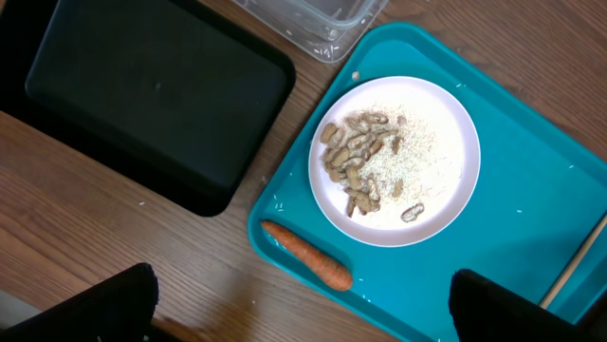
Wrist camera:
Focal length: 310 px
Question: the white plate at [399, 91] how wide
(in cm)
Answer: 18.7 centimeters

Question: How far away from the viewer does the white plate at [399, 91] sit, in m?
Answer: 0.332 meters

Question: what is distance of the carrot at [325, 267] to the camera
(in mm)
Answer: 350 millimeters

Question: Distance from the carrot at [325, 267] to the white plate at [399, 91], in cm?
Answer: 21.1 centimeters

